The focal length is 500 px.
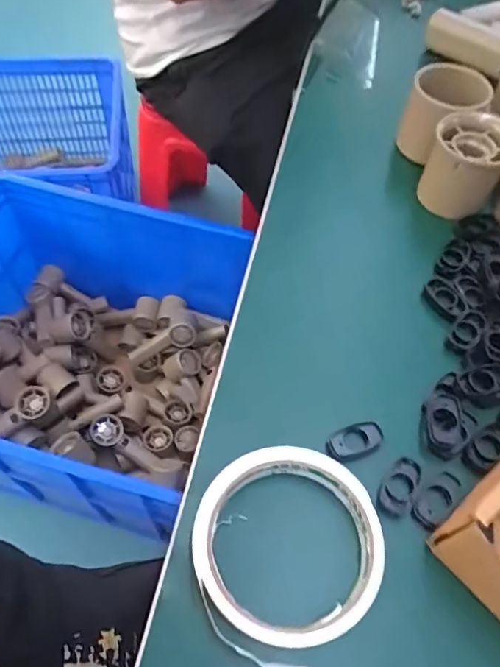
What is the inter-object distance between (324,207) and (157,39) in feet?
1.65

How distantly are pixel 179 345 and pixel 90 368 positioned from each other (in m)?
0.19

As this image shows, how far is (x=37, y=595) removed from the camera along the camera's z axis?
375 millimetres

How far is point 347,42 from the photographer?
54.2 cm

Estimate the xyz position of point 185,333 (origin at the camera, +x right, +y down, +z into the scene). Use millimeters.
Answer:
(-124, 1, 962)

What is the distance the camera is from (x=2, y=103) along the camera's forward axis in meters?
1.18

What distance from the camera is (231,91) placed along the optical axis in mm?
756

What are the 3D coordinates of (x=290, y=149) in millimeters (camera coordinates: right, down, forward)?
(32, -150, 425)

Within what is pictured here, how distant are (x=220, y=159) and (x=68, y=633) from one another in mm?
649

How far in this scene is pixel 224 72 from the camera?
29.94 inches

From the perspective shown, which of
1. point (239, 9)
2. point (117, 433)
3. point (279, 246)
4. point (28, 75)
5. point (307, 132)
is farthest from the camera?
point (28, 75)

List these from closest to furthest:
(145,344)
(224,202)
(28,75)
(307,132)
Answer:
(307,132) < (145,344) < (28,75) < (224,202)

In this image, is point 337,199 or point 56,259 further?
point 56,259

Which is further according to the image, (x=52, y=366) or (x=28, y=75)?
(x=28, y=75)

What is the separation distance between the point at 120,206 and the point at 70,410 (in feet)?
1.23

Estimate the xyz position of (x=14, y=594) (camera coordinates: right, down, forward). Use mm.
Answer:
(-181, 200, 367)

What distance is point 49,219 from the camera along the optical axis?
934 millimetres

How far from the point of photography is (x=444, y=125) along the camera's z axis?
0.37 metres

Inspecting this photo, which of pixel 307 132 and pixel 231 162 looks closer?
pixel 307 132

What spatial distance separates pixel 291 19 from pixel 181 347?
560 millimetres

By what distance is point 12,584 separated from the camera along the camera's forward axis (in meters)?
0.37

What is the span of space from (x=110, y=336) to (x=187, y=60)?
0.55 m

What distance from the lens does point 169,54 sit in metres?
0.76
